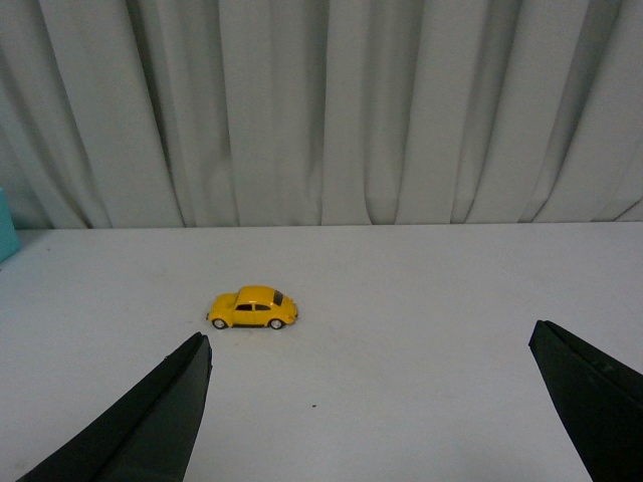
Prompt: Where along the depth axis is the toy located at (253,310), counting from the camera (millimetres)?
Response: 453 mm or so.

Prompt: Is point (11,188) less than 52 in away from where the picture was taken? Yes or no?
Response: yes

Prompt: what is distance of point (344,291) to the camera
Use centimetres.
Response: It's roughly 55.1 cm from the lens.

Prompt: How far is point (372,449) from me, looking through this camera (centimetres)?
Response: The depth is 35.3 cm.

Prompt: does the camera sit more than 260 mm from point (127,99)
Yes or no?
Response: yes

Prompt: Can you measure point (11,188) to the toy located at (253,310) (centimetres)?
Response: About 46.1 cm.

